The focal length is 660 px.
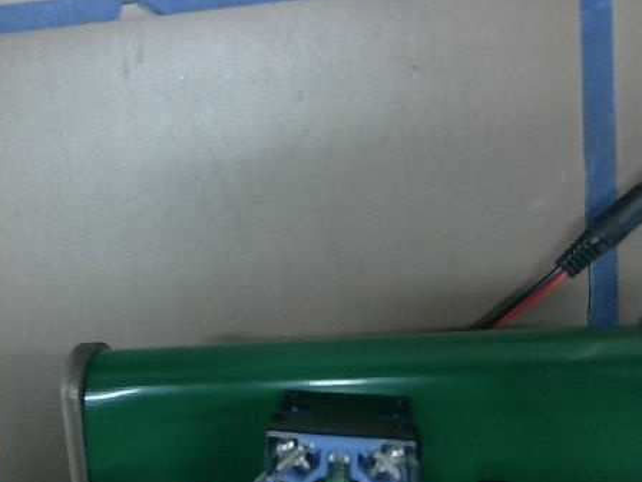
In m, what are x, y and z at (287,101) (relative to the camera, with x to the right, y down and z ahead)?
(-0.012, -0.049, 0.237)

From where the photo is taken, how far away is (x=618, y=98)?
0.227m

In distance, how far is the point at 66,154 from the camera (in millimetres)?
246

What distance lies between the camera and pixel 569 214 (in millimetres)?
232

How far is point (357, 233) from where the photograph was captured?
23.9cm

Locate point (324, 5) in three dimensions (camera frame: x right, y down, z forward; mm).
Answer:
(1, -81, 233)

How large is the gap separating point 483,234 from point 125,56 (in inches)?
5.61

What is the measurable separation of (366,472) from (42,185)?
0.553ft

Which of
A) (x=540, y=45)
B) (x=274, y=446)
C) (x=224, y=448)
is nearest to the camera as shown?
(x=274, y=446)

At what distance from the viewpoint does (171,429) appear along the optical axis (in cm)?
17.5

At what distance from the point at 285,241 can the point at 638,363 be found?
12.2cm

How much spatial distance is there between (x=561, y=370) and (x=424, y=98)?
107 millimetres

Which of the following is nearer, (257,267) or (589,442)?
(589,442)

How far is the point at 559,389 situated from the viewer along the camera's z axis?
0.166m

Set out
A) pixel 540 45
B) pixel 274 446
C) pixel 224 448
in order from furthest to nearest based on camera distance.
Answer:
pixel 540 45, pixel 224 448, pixel 274 446

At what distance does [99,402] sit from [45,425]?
99mm

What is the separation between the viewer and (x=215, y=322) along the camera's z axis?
0.809 ft

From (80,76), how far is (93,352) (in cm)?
11.1

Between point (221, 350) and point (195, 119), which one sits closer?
point (221, 350)

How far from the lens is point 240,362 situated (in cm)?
17.7

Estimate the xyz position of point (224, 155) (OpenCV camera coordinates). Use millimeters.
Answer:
(-35, -31, 241)

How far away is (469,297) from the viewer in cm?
23.7
